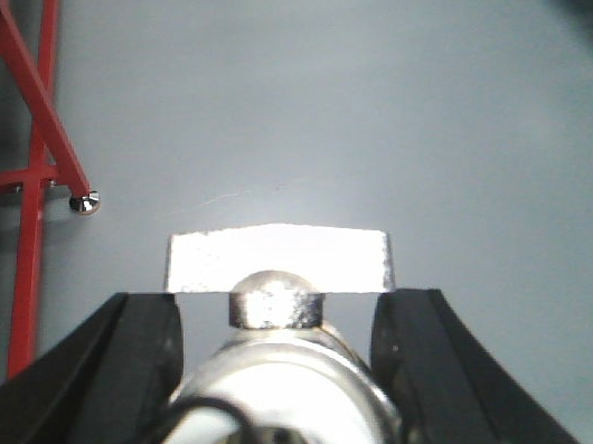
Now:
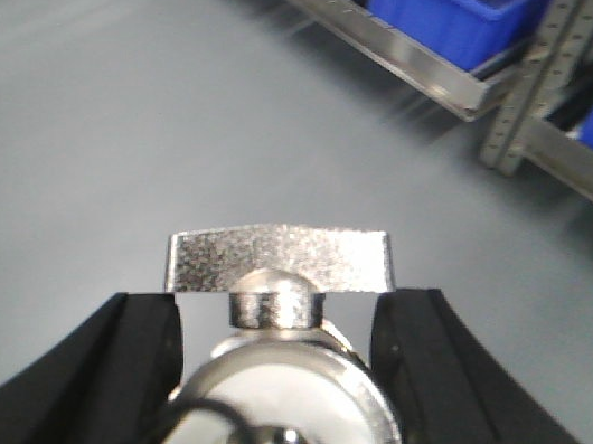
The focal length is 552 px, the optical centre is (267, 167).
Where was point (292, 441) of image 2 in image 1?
moved
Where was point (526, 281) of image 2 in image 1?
[519, 194]
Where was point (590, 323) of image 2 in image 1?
[574, 231]
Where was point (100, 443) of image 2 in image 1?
on the gripper
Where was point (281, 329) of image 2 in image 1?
moved
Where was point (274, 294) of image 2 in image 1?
moved
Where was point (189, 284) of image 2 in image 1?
on the gripper
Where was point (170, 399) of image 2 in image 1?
on the gripper
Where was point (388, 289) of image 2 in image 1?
on the gripper
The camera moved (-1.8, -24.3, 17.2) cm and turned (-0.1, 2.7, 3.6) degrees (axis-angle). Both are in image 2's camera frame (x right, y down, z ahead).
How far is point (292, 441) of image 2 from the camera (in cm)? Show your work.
In image 1: it moved, so can't triangulate
Depth ≈ 9.4 cm
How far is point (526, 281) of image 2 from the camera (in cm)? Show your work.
In image 1: (519, 194)
Lens distortion: small
Corrected for the turn = (519, 194) rotated by (0.1, -2.7, -3.6) degrees = (489, 178)
Disparity in y = 178 − 281 = -103 px
Pixels from centre = 178 − 167 = 11 px
Depth = (focal length × move down − pixels from centre × move ahead) / disparity = (552 × (-24.3) − 11 × 17.2) / (-103) = (-13413.6 − 189.2) / (-103) = -13602.8 / (-103) = 132.1 cm
